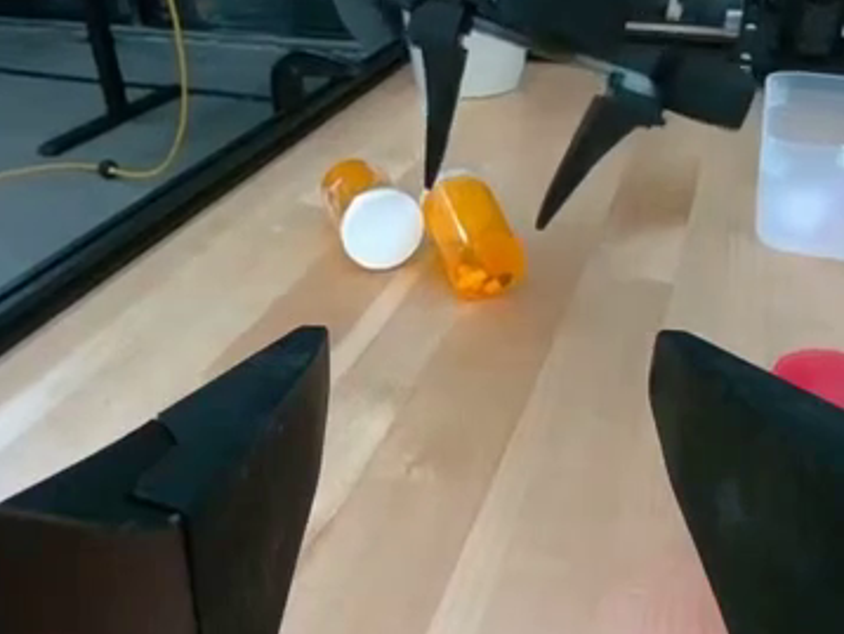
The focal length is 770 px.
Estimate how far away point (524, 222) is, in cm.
46.5
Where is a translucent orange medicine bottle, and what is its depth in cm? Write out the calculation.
Position in the image: (479, 248)
Endpoints: (440, 251), (503, 215)
Size in pixels = sqrt((503 - 440)^2 + (251 - 215)^2) = 73 px
Actual size: about 3.8 cm
Depth = focal length * actual size / size in pixels = 770 * 3.8 / 73 = 40.1 cm
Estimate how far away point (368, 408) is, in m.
0.323
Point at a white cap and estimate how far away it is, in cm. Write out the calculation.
Position in the image: (380, 220)
Endpoints: (352, 258), (412, 198)
Size in pixels = sqrt((412 - 352)^2 + (258 - 198)^2) = 85 px
Actual size: about 4.6 cm
Depth = focal length * actual size / size in pixels = 770 * 4.6 / 85 = 41.7 cm
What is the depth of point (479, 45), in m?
0.632
